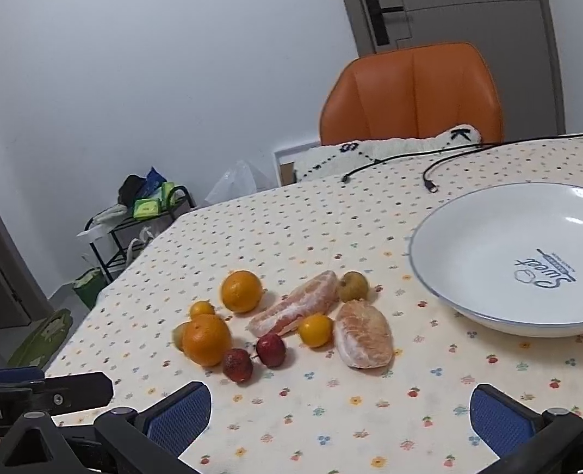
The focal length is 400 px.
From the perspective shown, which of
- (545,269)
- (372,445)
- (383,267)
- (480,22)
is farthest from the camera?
(480,22)

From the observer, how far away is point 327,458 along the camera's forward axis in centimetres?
20.5

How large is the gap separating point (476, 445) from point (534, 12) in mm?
1843

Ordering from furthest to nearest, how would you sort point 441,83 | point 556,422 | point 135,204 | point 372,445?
point 135,204
point 441,83
point 372,445
point 556,422

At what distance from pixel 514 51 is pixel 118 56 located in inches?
73.27

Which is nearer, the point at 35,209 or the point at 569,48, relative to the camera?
the point at 569,48

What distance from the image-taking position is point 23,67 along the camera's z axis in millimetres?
1896

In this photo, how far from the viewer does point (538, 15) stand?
52.36 inches

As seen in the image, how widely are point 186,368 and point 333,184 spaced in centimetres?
36.9

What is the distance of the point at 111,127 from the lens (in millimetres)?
2001

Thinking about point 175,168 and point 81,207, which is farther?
point 81,207

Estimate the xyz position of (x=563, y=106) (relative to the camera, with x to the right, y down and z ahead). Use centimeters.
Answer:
(119.2, -63.5, 147.4)

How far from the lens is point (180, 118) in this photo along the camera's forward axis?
1.916 m

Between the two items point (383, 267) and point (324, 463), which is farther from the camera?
point (383, 267)

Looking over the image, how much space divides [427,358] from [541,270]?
0.124 m

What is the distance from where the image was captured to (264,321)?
32.2 centimetres

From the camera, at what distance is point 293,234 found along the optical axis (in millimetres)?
489

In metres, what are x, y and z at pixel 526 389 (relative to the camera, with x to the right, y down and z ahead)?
(0.136, 0.087, 0.196)

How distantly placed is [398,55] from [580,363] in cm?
95.7

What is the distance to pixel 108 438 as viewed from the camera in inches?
2.86

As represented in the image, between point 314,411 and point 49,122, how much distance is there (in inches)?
96.87

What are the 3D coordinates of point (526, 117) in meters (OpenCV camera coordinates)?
(1.034, -0.576, 1.562)

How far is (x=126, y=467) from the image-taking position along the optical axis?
0.219ft
